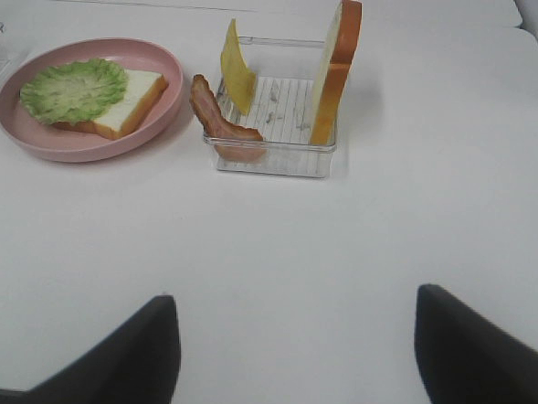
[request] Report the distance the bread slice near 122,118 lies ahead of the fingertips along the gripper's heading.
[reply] 39.6 cm from the fingertips.
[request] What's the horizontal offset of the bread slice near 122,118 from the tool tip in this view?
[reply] Should be 17.2 cm left.
